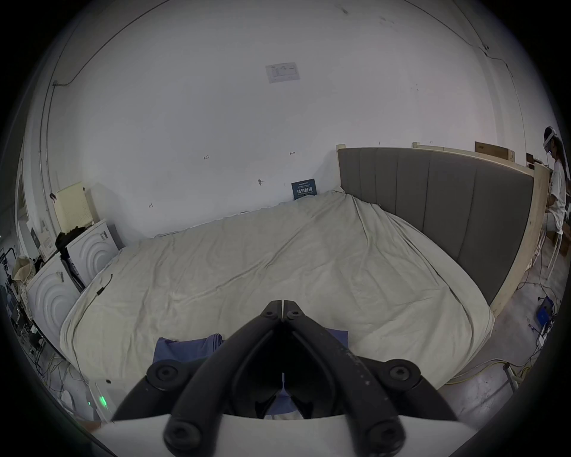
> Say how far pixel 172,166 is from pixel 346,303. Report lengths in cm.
138.9 centimeters
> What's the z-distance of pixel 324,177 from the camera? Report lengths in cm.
121.4 centimeters
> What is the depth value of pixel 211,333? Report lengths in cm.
34.6 centimeters
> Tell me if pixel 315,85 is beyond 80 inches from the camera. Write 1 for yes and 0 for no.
0
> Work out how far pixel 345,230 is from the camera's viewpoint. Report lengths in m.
0.627 meters
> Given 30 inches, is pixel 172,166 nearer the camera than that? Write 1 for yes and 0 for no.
0
